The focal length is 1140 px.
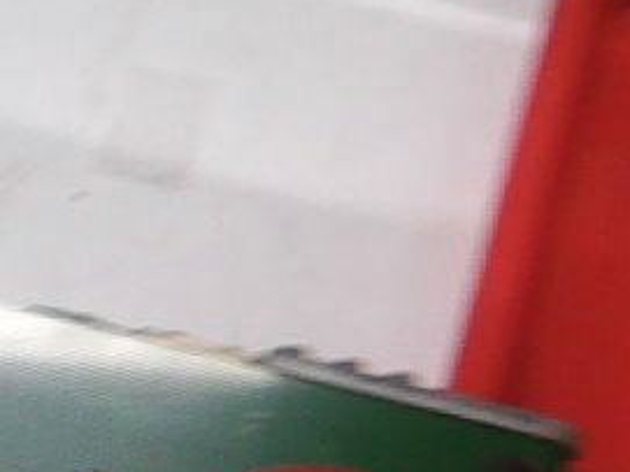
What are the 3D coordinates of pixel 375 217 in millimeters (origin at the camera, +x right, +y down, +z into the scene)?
(19, -6, 357)

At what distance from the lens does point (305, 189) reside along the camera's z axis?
0.361 meters

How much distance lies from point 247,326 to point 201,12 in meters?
0.113

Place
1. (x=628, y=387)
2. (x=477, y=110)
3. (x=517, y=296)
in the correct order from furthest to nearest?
(x=477, y=110)
(x=628, y=387)
(x=517, y=296)

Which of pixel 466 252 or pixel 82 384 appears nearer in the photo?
pixel 82 384

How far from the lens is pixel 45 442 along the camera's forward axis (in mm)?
264

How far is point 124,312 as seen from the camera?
13.52 inches

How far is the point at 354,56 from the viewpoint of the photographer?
1.244ft

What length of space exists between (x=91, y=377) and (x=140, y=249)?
8.7 centimetres

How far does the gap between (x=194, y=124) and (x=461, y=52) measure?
9.1 centimetres

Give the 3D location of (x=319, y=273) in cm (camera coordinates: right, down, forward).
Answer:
(0.1, 1.1, 35.0)

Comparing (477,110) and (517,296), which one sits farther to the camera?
(477,110)

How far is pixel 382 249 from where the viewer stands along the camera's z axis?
35.3cm

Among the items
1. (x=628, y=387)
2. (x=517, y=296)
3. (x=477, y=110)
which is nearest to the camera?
(x=517, y=296)

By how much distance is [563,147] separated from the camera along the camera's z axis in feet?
1.134

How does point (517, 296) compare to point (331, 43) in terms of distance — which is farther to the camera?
point (331, 43)

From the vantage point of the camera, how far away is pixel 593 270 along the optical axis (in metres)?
0.351

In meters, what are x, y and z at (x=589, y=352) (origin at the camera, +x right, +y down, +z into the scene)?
(0.081, 0.034, 0.341)

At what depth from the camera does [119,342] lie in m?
0.272

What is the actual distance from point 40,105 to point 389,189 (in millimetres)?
117

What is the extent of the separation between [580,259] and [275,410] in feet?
0.424

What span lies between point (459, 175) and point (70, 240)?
123mm

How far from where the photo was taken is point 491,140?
36.8 cm
